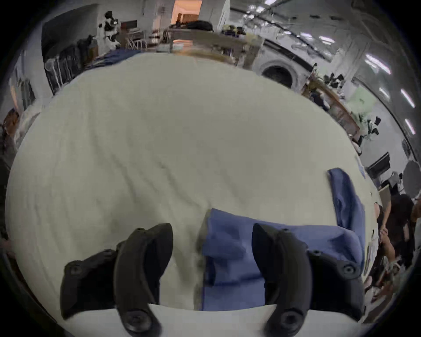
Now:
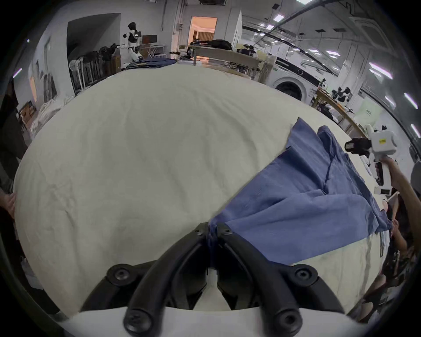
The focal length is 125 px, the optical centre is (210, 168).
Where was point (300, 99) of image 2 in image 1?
[290, 84]
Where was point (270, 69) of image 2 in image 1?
[257, 51]
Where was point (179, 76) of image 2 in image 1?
[131, 74]
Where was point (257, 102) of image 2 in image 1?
[228, 105]
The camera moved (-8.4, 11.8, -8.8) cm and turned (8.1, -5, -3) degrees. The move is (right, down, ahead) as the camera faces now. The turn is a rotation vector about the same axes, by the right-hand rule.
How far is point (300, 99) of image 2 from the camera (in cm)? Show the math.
Same point in image 1: (290, 84)
Lens distortion: too large to triangulate
Depth ≈ 104.7 cm
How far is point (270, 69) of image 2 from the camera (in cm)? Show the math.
Same point in image 1: (257, 51)
Lens distortion: too large to triangulate
Depth ≈ 91.0 cm
